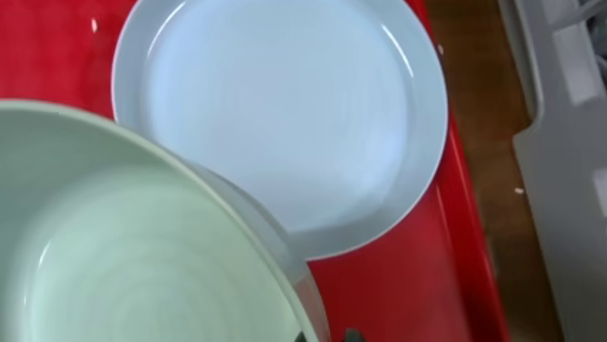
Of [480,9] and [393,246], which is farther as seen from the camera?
[480,9]

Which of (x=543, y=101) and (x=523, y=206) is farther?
(x=523, y=206)

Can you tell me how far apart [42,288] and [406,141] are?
0.670ft

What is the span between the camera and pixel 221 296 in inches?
4.98

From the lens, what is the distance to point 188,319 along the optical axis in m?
0.130

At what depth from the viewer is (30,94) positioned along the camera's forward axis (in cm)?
24.9

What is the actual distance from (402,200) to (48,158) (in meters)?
0.182

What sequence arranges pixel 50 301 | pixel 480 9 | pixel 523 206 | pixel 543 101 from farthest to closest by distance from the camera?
pixel 480 9 > pixel 523 206 > pixel 543 101 > pixel 50 301

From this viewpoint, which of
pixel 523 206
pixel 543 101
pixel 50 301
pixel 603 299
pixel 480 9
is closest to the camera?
pixel 50 301

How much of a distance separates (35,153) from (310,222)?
0.525 ft

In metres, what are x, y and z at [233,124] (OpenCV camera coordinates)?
(-0.038, -0.026, 0.263)

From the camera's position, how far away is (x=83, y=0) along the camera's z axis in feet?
0.869

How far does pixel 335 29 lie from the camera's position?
28.9 centimetres

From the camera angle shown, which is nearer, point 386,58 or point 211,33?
point 211,33

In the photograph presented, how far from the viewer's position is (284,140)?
10.53 inches

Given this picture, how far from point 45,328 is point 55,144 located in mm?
57

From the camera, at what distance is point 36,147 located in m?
0.117

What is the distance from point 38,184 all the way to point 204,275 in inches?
1.96

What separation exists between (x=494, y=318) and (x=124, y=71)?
24.3 cm

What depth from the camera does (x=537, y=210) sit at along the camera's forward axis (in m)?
0.290

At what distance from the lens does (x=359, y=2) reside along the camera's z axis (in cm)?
29.2

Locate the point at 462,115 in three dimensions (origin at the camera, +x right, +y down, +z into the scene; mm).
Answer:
(105, -36, 300)

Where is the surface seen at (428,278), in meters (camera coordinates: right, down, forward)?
(0.074, 0.063, 0.270)
